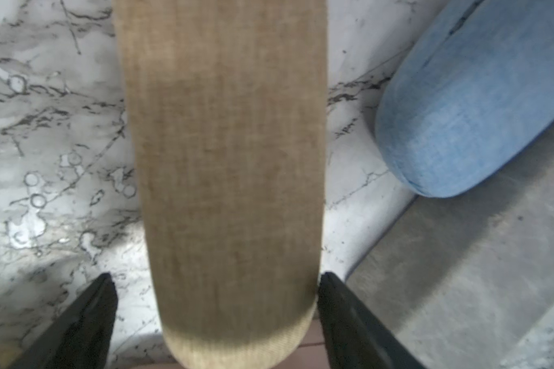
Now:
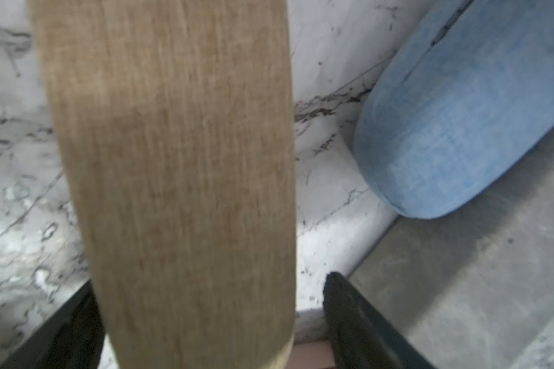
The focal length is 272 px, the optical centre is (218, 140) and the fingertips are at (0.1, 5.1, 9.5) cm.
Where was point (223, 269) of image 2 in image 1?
[260, 224]
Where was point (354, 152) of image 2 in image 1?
[375, 134]
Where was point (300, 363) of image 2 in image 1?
[316, 333]
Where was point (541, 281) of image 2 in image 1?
[549, 260]
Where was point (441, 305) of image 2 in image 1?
[454, 276]
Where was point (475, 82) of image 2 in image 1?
[489, 66]
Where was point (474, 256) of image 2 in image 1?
[485, 231]
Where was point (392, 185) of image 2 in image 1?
[412, 161]
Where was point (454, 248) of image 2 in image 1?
[467, 225]
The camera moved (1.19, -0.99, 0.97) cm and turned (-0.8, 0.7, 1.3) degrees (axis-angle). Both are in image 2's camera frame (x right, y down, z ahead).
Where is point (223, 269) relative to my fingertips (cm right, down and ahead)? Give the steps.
Match in image 1: (260, 224)
Lens distortion: small
Corrected for the turn = (260, 224) rotated by (0.8, -0.7, -1.3) degrees = (258, 219)
Parallax in y = 219 − 269 = -50 px
Pixels from centre = 219 − 140 = 79 px
Depth = (focal length × move down − pixels from centre × move ahead) / parallax = (272 × (-0.99) − 79 × 0.97) / (-50) = (-269.28 − 76.63) / (-50) = -345.91 / (-50) = 6.9 cm
Right of the camera ≈ 0.1 cm
Down from the camera ≈ 3.1 cm
From the fingertips = (right, down, depth) − fingertips = (0.1, 3.1, 6.9) − (0.1, 5.1, 9.5) = (0.0, -2.0, -2.6) cm
Would closing now pinch that exact spot? no
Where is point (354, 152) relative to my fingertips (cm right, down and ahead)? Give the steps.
Match in image 1: (375, 134)
Lens distortion: small
Corrected for the turn = (375, 134) rotated by (0.8, -0.7, -1.3) degrees = (370, 127)
Parallax in y = 127 − 152 = -25 px
Pixels from centre = 127 − 140 = -13 px
Depth = (focal length × move down − pixels from centre × move ahead) / parallax = (272 × (-0.99) − (-13) × 0.97) / (-25) = (-269.28 − (-12.61)) / (-25) = -256.67 / (-25) = 10.3 cm
Right of the camera = (x − centre x) × depth / focal length = (354 − 218) × 10.3 / 272 = 5.2 cm
Down from the camera = (y − centre y) × depth / focal length = (152 − 140) × 10.3 / 272 = 0.5 cm
From the fingertips = (right, down, depth) − fingertips = (5.2, 0.5, 10.3) − (0.1, 5.1, 9.5) = (5.1, -4.6, 0.8) cm
Would closing now pinch that exact spot? no
